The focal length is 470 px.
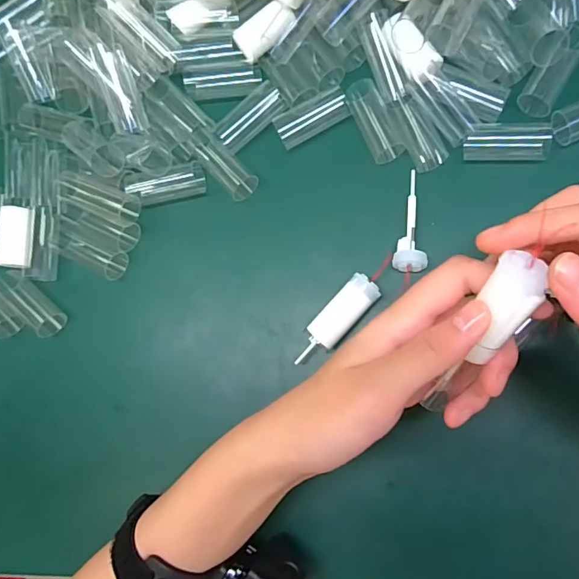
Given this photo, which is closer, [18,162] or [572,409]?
[572,409]

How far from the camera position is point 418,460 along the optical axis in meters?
0.27

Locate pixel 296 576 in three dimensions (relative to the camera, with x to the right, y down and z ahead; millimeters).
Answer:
(5, 163, 255)

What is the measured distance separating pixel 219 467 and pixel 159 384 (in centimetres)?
12.0

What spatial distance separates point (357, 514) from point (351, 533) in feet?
0.04

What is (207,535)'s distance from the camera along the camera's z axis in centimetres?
23.0

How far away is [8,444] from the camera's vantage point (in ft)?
1.13

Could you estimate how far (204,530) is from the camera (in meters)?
0.23

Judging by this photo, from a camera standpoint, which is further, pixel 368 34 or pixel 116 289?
pixel 116 289

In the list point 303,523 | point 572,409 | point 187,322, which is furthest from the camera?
point 187,322

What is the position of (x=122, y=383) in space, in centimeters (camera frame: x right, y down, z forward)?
(-11.3, 6.7, 33.4)

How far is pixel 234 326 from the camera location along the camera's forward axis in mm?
320

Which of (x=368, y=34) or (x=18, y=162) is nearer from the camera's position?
(x=368, y=34)

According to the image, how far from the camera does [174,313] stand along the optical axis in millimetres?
333

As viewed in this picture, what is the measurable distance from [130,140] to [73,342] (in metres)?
0.14

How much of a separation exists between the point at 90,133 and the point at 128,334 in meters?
0.14

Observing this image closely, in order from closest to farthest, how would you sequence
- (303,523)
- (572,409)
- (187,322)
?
(572,409) → (303,523) → (187,322)

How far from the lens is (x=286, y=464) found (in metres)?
0.20

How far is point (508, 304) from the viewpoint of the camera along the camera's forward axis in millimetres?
176

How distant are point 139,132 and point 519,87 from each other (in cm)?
24.6

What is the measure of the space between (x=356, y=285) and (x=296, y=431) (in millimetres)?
109

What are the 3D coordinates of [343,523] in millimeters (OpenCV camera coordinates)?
(35, 146, 280)

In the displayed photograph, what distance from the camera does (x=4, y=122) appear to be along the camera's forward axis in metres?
0.36
